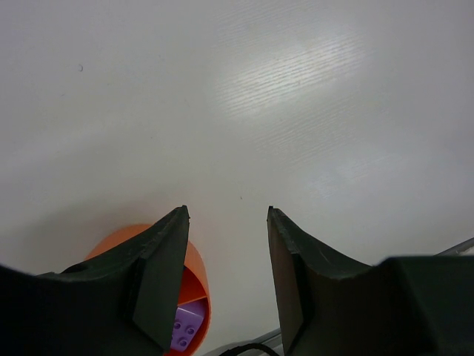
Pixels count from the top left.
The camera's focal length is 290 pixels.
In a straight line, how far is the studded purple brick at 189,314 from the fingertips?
19.6cm.
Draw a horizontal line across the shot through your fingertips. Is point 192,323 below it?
Yes.
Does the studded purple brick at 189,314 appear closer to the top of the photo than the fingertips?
No.
